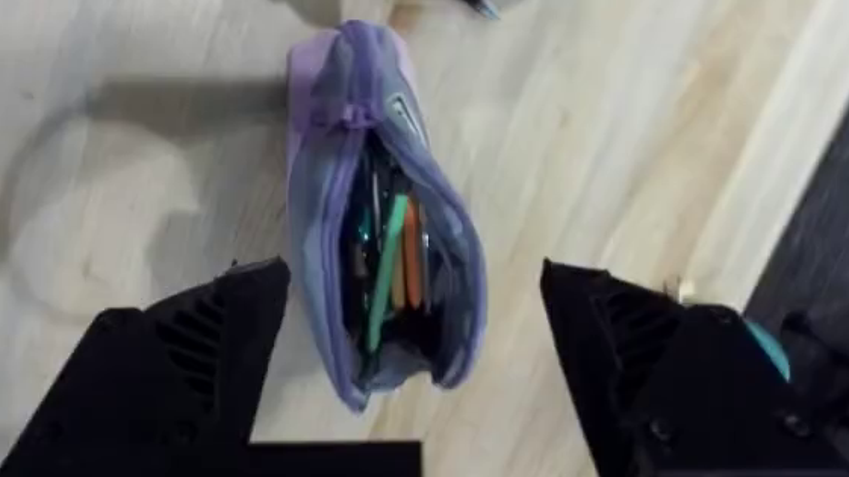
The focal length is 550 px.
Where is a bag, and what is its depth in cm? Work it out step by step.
Pixel: (379, 244)
Edge pixels: (315, 38), (423, 370)
Apparent span = sqrt((423 - 315)^2 + (370 - 38)^2) = 349 px
Actual span: about 21.2 cm
Distance = focal length * actual span / apparent span = 550 * 21.2 / 349 = 33.4 cm
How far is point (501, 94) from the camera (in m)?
0.38
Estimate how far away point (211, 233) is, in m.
0.34
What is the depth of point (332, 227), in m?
0.27
